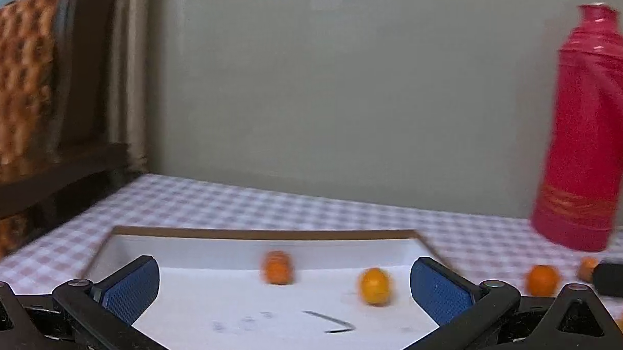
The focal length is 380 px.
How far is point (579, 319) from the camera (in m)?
0.071
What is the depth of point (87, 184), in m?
0.578
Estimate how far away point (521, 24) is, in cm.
52.4
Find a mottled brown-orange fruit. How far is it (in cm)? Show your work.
Position in the image: (279, 272)
Edge pixels: (277, 250), (277, 284)
Size in the image = 284 - 250 = 34 px
Physical size ≈ 3.4 cm
Depth = focal length · physical size / size in the image = 380 · 3.4 / 34 = 38.0 cm
